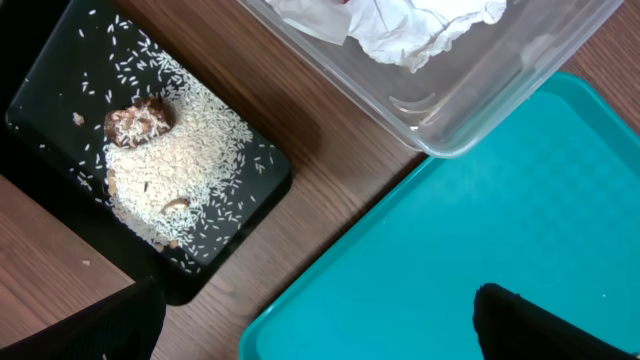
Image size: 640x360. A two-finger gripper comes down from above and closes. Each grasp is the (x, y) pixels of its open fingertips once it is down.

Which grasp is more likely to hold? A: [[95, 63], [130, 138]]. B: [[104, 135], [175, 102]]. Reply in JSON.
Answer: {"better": "B", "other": "finger_hits_object"}

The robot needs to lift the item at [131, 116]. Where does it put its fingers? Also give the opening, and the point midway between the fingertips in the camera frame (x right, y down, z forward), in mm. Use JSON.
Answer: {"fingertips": [[130, 95], [154, 153]], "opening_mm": 57, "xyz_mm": [-167, -53, 302]}

